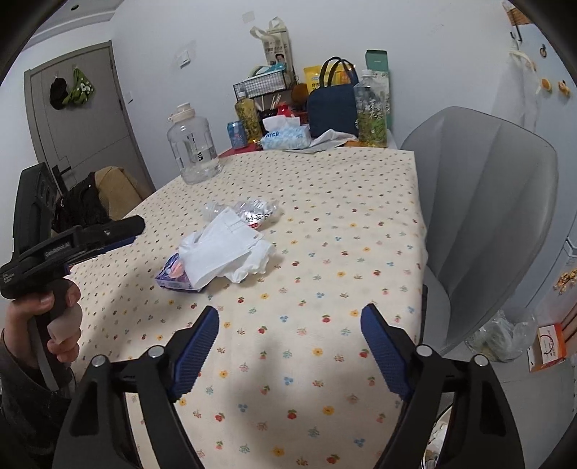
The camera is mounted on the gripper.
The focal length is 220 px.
How far does the camera sit from the spot at pixel (224, 145)?

Its depth is about 1.194 m.

depth of the spot at pixel (210, 228)

Somewhere near 0.275 m.

Figure out the depth difference between the spot at pixel (155, 106) and the closer spot at pixel (391, 411)

The spot at pixel (155, 106) is 1.023 m farther back.

